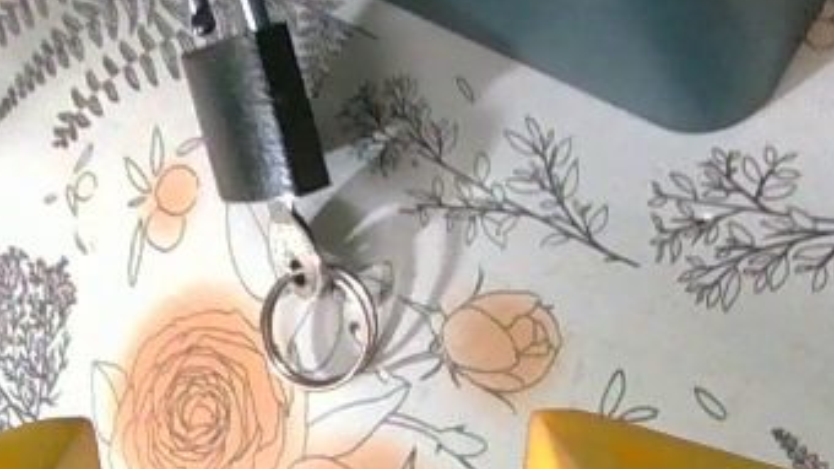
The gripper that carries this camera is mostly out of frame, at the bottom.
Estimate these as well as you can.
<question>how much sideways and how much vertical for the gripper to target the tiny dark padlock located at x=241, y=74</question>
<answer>Correction is 1.0 cm left and 1.0 cm up.</answer>
